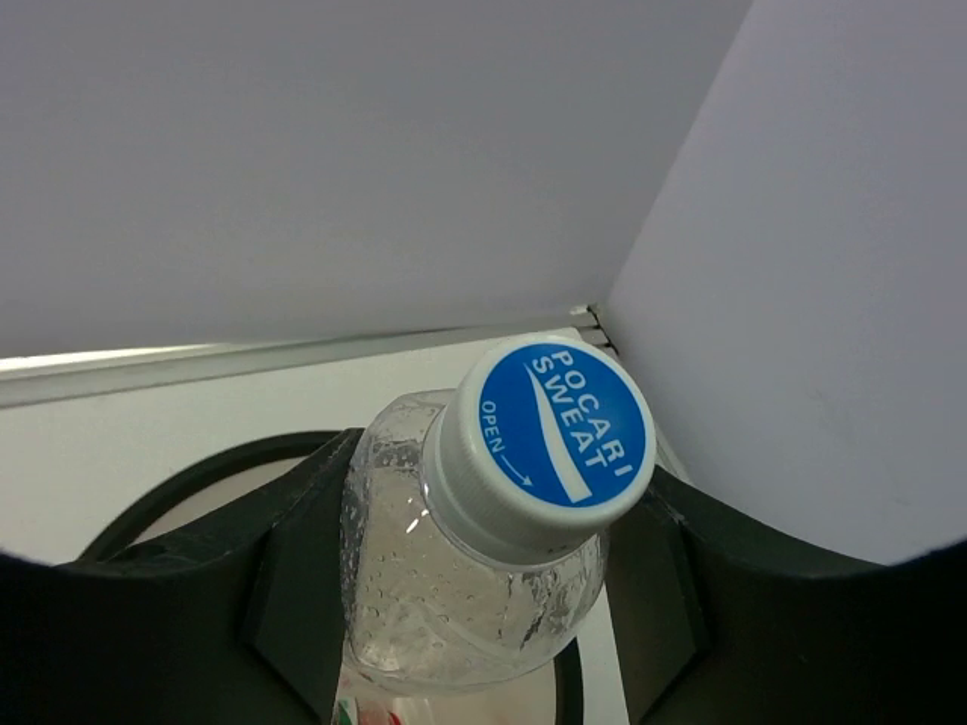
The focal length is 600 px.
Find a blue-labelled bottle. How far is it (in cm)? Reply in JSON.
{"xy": [488, 487], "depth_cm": 8.2}
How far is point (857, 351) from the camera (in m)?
0.45
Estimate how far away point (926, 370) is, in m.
0.41
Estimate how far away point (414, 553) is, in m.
0.11
